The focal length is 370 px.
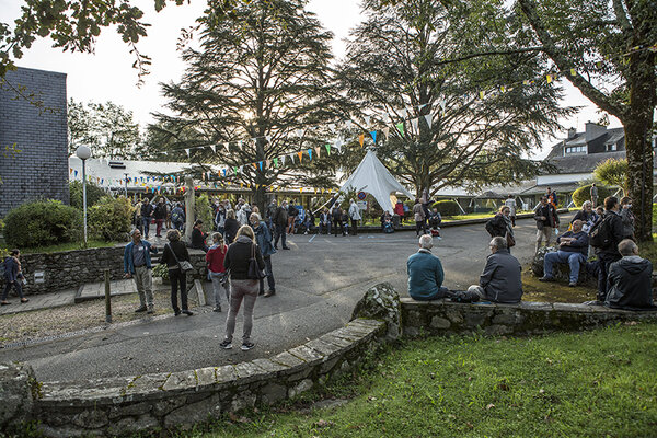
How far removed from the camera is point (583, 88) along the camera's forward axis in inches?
360

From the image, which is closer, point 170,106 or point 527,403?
point 527,403

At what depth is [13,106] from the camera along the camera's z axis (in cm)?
1341

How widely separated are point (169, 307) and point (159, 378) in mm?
5033

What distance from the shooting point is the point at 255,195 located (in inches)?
1045

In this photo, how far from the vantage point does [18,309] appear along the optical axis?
30.3 ft

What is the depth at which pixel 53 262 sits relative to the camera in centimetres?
1125

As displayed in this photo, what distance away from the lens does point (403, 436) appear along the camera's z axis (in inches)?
119

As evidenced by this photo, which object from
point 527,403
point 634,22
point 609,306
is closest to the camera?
point 527,403

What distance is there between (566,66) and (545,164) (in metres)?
16.9

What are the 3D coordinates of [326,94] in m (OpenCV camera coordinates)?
(-0.11, -8.06, 24.28)

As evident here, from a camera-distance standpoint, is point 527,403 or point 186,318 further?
point 186,318

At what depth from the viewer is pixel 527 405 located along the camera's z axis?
10.5 ft

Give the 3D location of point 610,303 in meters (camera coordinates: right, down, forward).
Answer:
(3.77, 1.13, 5.01)

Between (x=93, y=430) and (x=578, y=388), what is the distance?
14.2 ft

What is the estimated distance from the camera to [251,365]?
3.97 meters

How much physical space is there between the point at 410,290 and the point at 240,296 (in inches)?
98.4

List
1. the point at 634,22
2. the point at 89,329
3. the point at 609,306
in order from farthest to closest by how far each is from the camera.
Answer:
the point at 634,22
the point at 89,329
the point at 609,306

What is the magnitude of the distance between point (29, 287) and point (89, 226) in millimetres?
2925

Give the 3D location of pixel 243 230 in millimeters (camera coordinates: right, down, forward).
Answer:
(-1267, 172, 5590)

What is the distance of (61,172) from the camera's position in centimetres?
1412

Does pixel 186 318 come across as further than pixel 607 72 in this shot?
No

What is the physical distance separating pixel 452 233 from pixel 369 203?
730 cm
